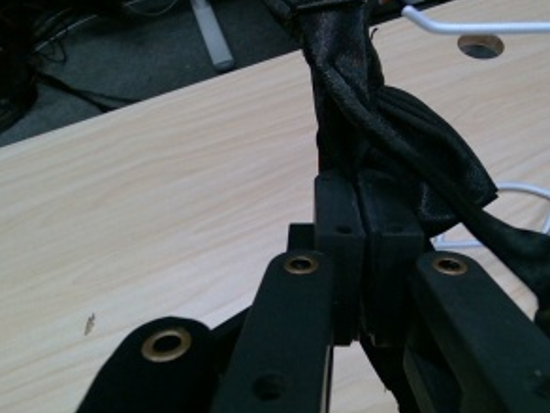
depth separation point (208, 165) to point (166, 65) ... 105.4 cm
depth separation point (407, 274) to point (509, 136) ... 26.4 cm
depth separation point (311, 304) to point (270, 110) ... 33.7 cm
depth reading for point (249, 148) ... 38.0 cm
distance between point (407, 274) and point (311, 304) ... 2.6 cm
